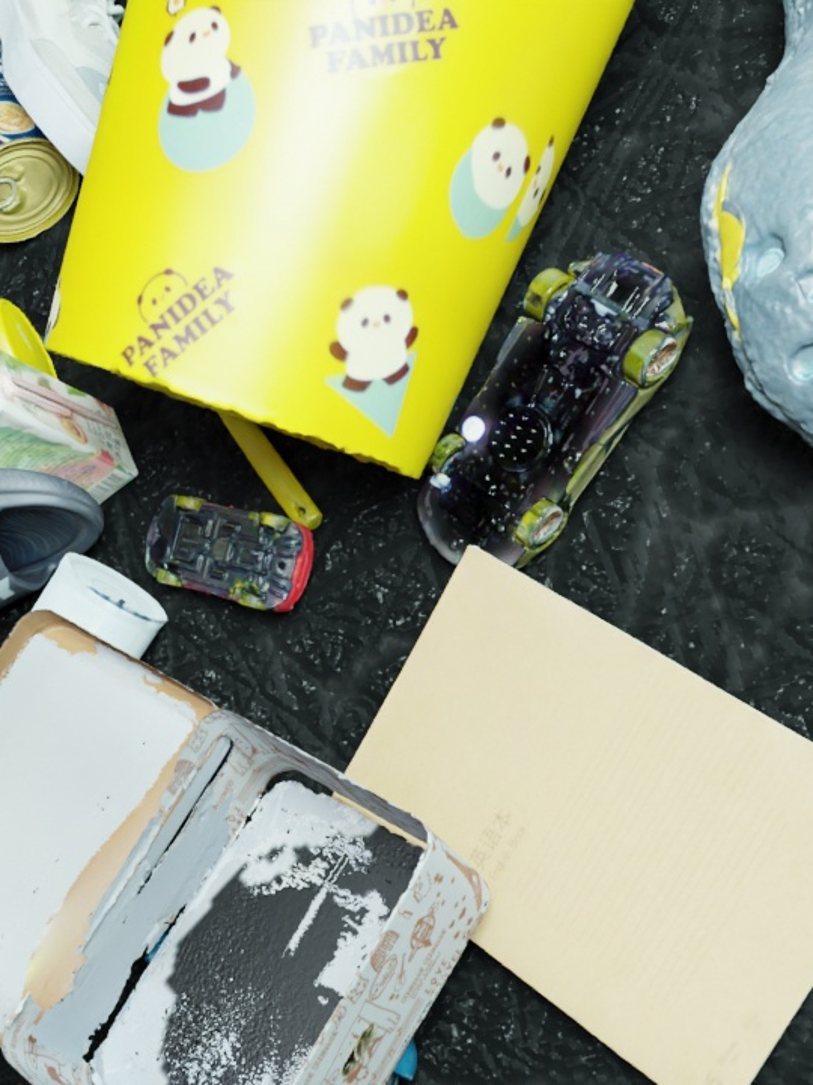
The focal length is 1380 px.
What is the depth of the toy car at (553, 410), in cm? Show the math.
Edge pixels: (634, 257), (455, 563)
Real size: about 16.0 cm
Size in pixels = sqrt((634 - 455)^2 + (563 - 257)^2) = 355 px
Distance = focal length * real size / size in pixels = 1380 * 16.0 / 355 = 62.2 cm
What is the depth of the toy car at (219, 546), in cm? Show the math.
Edge pixels: (146, 535), (311, 572)
Real size: about 8.7 cm
Size in pixels = sqrt((311 - 146)^2 + (572 - 535)^2) = 169 px
Distance = focal length * real size / size in pixels = 1380 * 8.7 / 169 = 71.0 cm
